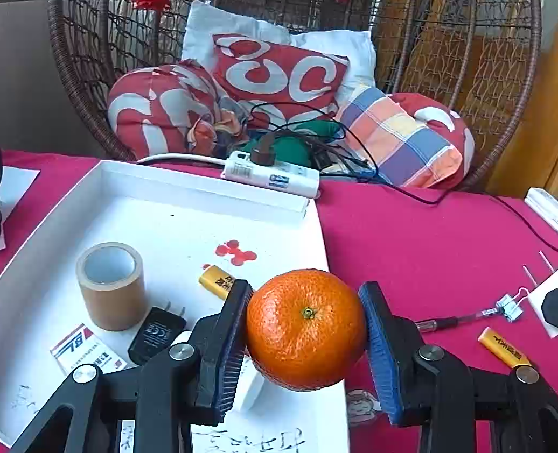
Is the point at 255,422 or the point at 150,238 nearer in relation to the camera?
the point at 255,422

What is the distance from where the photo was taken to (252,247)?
1.121 ft

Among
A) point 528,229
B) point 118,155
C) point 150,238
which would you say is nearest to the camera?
point 150,238

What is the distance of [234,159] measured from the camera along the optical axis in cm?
43.1

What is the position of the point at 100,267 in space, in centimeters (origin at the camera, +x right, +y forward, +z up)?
(-13.1, 21.8, -3.1)

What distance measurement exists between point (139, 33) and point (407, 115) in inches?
25.58

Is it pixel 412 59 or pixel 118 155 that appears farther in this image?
pixel 412 59

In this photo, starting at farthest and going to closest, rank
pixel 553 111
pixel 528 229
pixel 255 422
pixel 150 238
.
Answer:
1. pixel 553 111
2. pixel 528 229
3. pixel 150 238
4. pixel 255 422

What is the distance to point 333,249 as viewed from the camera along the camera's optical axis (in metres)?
0.370

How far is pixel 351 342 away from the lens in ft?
0.311

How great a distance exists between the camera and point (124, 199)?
35.7 centimetres

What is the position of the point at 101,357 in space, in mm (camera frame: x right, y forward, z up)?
(-111, 174, -82)

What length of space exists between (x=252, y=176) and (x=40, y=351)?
0.322 metres

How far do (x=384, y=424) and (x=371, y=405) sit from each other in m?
0.023

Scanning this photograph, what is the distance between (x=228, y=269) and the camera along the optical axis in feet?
1.015

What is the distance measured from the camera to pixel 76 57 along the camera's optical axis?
16.19 inches

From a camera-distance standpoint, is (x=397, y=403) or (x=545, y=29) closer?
(x=397, y=403)

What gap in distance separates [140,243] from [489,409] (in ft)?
1.023

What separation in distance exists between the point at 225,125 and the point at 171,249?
15.27 inches

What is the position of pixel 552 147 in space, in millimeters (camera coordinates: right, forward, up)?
(644, 569, 181)

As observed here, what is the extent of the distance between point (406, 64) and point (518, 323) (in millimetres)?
820

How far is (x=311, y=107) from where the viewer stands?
32.44 inches

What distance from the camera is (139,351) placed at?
198 millimetres
